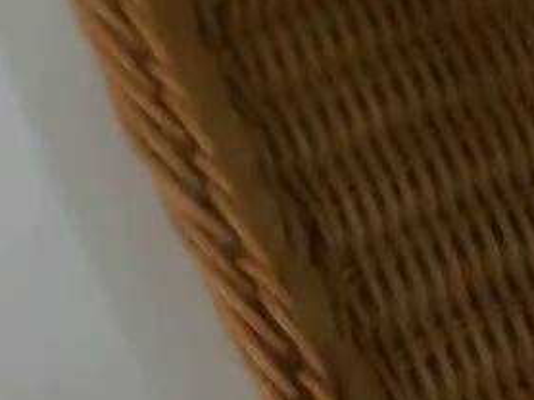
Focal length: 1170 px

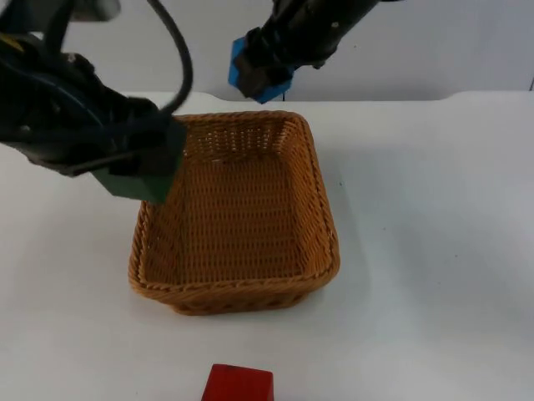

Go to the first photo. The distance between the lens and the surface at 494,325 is 290 millimeters.
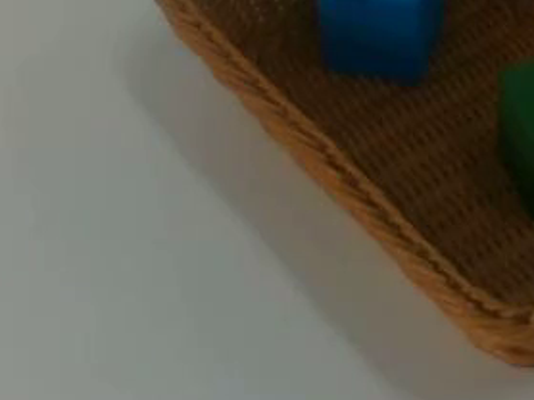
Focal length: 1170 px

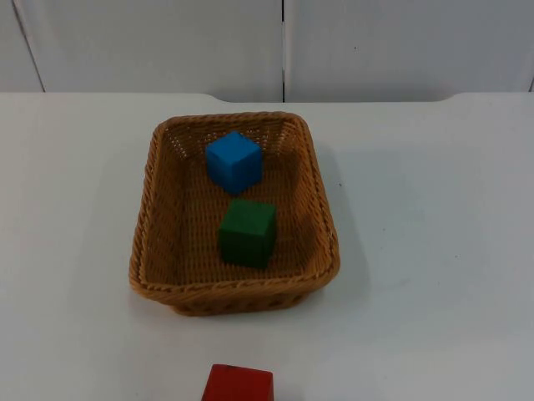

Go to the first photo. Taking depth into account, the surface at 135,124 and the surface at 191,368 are 73 millimeters apart.
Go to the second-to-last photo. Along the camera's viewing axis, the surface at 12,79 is 642 millimeters out.
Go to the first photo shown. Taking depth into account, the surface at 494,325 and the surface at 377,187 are 47 millimeters apart.
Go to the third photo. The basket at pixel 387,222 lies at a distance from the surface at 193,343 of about 107 millimeters.
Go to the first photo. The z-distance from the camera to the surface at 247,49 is 320 millimeters.
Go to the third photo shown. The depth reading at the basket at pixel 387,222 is 452 millimeters.
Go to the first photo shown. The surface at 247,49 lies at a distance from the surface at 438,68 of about 52 millimeters.
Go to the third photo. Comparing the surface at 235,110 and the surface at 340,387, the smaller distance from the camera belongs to the surface at 340,387.
